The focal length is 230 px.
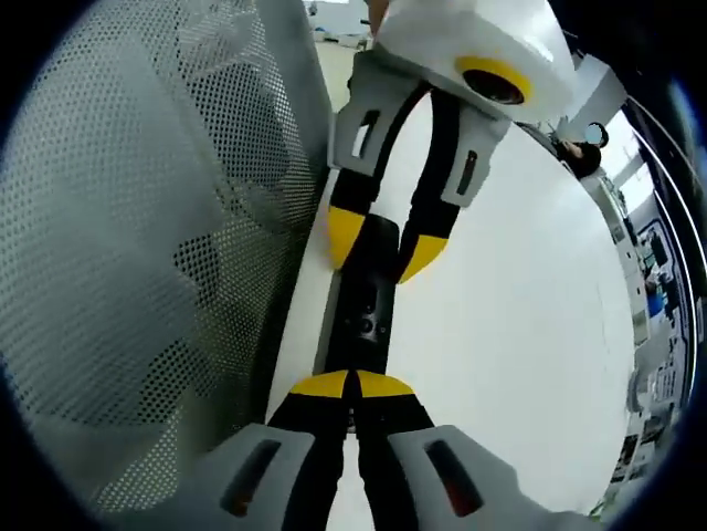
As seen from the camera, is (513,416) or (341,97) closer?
(513,416)

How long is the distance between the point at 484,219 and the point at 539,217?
0.16 meters

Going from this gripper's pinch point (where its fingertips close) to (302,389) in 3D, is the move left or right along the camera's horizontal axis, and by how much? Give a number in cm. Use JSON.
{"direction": "left", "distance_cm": 3.1}

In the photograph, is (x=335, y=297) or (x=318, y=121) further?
(x=318, y=121)

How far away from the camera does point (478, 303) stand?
0.18 meters

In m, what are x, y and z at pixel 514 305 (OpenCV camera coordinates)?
(0.164, 0.041, 0.191)

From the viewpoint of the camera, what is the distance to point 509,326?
18.0 cm

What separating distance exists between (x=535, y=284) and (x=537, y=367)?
0.323 feet

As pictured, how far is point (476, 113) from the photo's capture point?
0.292ft

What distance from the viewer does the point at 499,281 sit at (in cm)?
19.8

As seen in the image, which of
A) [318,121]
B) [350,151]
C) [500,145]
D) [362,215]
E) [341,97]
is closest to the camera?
[350,151]

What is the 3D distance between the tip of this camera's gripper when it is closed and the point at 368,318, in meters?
0.03

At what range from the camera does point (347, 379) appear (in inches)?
3.92

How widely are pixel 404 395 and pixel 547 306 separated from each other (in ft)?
0.83

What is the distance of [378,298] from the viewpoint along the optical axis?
15.1cm

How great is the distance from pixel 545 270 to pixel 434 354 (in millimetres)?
218

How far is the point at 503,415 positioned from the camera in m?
0.14

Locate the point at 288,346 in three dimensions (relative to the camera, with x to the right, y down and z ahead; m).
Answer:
(-0.038, 0.050, 0.132)

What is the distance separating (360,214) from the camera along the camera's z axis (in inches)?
5.05

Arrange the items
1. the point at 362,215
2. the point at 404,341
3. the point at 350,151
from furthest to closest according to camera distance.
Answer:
the point at 404,341 → the point at 362,215 → the point at 350,151

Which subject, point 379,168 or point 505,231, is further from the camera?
point 505,231

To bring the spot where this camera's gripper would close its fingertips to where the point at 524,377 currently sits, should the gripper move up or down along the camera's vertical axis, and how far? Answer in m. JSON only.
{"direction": "down", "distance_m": 0.054}

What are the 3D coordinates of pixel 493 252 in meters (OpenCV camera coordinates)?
(0.148, -0.013, 0.212)

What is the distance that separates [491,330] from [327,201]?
7.09 inches

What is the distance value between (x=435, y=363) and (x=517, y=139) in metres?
0.62

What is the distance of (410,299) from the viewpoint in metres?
0.17

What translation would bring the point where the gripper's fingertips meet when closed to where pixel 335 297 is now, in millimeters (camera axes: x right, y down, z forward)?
(-22, -34, 26)
